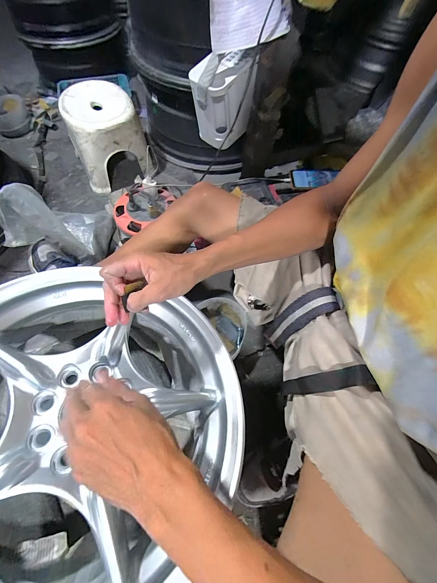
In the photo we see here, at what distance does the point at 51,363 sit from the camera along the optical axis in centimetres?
33.3

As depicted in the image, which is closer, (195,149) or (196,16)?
(196,16)

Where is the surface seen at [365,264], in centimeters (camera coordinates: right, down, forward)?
(17.6, -3.4, 31.8)

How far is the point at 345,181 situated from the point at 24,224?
0.730m

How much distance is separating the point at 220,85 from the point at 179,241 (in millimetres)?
334

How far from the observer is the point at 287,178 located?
717mm

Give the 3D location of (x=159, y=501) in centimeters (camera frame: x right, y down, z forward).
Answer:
(-4.8, 16.4, 20.8)

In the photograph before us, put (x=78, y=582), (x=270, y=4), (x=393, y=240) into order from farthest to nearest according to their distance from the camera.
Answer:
(x=270, y=4), (x=78, y=582), (x=393, y=240)

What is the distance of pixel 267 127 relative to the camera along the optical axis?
0.616 m

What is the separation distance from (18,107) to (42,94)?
0.163 m

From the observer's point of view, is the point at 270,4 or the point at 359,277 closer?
the point at 359,277

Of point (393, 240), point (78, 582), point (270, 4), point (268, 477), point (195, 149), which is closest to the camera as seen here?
point (393, 240)

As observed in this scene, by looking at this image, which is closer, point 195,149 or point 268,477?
point 268,477

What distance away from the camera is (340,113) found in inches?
40.77

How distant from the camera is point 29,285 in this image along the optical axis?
0.358m

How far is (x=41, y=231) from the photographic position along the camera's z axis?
25.67 inches

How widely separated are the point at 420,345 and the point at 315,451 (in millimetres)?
185

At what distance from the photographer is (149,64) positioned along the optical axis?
69.8cm

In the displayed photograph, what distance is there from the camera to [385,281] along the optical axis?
0.964 ft

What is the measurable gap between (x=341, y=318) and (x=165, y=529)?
0.300m

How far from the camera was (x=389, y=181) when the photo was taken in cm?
26.4

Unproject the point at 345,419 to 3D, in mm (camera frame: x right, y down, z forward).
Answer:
(150, 152, 325)

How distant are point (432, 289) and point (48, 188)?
1.077 meters
